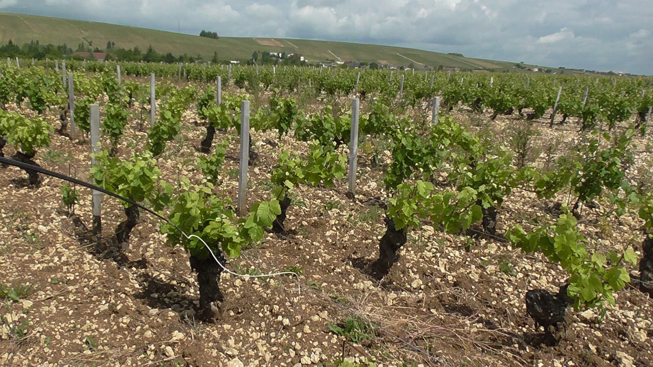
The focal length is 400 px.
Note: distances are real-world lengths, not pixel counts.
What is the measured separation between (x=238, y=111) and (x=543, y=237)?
6.61 meters

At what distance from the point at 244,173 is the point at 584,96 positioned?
49.8 feet

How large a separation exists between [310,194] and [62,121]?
6017 mm

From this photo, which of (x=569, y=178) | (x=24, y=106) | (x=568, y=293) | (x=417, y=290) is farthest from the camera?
(x=24, y=106)

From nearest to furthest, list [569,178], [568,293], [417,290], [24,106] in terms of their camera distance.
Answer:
[568,293] → [417,290] → [569,178] → [24,106]

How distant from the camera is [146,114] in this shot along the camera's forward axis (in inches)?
430

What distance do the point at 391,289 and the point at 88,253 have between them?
3.25 m

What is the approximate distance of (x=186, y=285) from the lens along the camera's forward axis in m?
3.96

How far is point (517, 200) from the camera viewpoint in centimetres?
676

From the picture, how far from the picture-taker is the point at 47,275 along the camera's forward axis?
3.83m

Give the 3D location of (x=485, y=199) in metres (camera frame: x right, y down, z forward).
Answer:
(1.95, 0.20, 4.86)

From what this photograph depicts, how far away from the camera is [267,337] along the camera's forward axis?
338 cm

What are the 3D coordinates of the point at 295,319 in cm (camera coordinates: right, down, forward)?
(-28, 123, 358)

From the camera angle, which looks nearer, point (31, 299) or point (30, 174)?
point (31, 299)

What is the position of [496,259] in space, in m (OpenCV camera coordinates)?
(2.11, 0.95, 4.92)

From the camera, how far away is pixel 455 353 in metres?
3.35

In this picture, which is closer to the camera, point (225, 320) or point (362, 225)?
point (225, 320)

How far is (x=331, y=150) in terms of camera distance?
21.3ft

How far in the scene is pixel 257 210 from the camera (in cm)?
327

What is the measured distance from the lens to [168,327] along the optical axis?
330cm

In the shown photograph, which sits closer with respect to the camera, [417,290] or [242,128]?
[417,290]

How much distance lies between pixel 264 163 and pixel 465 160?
3732 mm

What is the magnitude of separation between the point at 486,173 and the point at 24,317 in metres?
4.98
